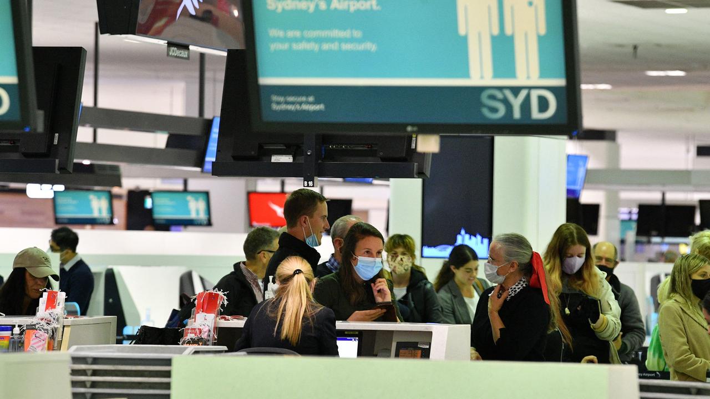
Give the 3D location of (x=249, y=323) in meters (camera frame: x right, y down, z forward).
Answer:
(-0.44, 0.52, 7.88)

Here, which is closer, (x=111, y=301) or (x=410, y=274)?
(x=410, y=274)

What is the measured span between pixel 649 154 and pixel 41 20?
2763cm

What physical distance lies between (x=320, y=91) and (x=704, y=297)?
3445mm

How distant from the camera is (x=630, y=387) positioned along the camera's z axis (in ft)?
17.2

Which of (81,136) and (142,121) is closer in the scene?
(142,121)

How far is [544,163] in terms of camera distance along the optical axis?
1844 cm

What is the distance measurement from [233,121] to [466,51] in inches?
154

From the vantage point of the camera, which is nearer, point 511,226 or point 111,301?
point 511,226

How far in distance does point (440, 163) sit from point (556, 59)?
1204 cm

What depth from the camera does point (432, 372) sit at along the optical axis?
526 centimetres

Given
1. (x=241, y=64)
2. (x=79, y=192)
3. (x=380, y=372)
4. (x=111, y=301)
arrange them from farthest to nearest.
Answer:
1. (x=79, y=192)
2. (x=111, y=301)
3. (x=241, y=64)
4. (x=380, y=372)

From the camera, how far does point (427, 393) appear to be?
5.27 m

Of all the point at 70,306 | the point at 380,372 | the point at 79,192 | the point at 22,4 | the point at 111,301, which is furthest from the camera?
the point at 79,192

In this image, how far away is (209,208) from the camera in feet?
110

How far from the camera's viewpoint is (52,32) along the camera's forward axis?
21.0m

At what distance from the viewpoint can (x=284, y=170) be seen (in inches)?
380

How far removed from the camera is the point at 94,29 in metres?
20.4

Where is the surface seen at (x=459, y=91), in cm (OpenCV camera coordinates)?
(35, -36, 622)

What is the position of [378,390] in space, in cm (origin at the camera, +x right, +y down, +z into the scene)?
(7, 54, 531)

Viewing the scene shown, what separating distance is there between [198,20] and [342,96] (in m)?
2.36

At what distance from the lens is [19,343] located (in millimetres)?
9055

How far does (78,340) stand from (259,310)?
1974 mm
